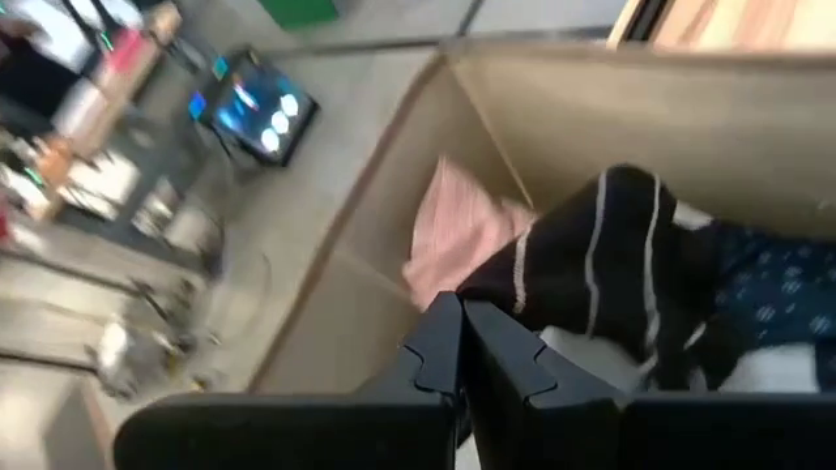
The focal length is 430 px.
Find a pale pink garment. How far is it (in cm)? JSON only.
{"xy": [468, 223], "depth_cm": 24.4}
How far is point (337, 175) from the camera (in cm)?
217.2
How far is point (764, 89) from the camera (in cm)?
16.7
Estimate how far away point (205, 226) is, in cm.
273.2
